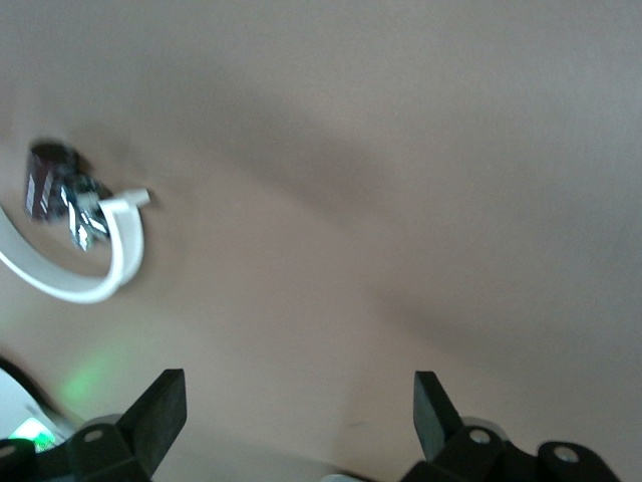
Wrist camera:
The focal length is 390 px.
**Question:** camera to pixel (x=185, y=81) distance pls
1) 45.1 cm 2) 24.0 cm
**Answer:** 2

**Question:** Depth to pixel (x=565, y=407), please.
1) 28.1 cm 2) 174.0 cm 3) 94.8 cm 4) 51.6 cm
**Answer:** 1

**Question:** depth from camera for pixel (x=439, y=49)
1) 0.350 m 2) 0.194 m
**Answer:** 2

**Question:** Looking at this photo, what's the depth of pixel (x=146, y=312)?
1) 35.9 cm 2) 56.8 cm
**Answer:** 1

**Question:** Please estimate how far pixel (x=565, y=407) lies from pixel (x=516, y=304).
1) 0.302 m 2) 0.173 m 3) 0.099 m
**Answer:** 3

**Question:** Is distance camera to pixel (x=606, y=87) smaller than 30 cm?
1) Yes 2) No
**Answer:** 1

